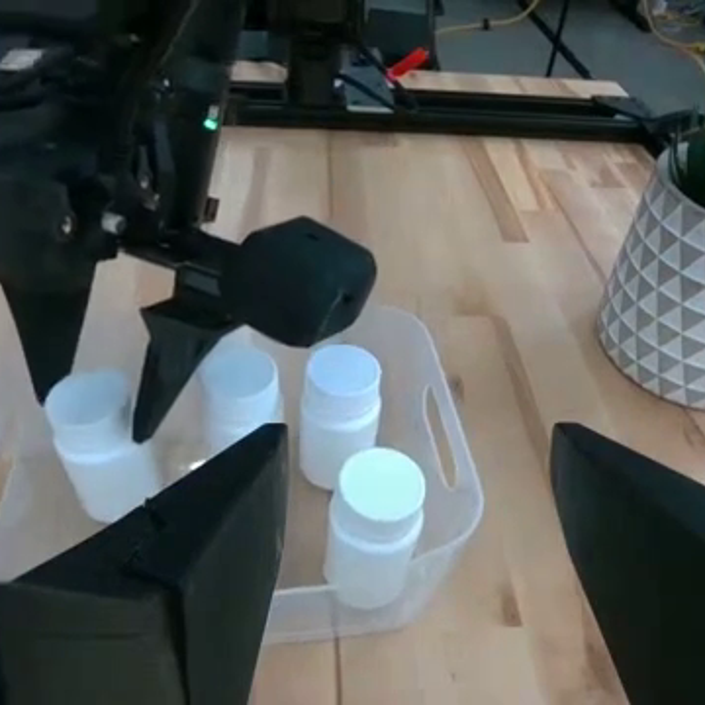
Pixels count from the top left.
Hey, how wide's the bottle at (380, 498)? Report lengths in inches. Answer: 1.4 inches.
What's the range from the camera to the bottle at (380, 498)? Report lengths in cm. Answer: 25.3 centimetres.
